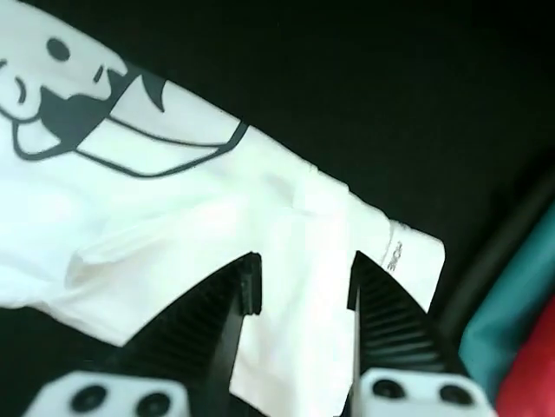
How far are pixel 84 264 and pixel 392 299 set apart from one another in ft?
0.48

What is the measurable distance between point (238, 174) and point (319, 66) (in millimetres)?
65

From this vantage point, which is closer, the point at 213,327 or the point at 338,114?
the point at 213,327

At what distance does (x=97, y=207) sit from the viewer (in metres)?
0.19

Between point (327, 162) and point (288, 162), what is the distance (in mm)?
20

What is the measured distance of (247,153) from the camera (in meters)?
0.19

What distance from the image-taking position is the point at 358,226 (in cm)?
19.9

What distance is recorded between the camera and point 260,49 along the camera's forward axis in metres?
0.19

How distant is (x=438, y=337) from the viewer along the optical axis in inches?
3.63

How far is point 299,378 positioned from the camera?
19.7 centimetres

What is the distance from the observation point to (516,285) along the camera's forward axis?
0.19 meters

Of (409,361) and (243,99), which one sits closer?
(409,361)

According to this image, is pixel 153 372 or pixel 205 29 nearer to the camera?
pixel 153 372

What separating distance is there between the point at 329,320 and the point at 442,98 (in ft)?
0.41

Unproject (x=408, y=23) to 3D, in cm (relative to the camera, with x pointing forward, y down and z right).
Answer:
(19.1, -8.7, 6.5)

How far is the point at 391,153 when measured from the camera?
0.649ft

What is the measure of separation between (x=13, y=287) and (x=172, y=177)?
0.306ft

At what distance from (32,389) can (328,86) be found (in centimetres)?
22.1

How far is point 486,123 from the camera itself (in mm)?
198

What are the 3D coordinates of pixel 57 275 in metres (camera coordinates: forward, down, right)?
(0.193, 0.035, -0.105)

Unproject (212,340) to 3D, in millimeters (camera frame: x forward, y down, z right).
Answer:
(92, 32, -14)
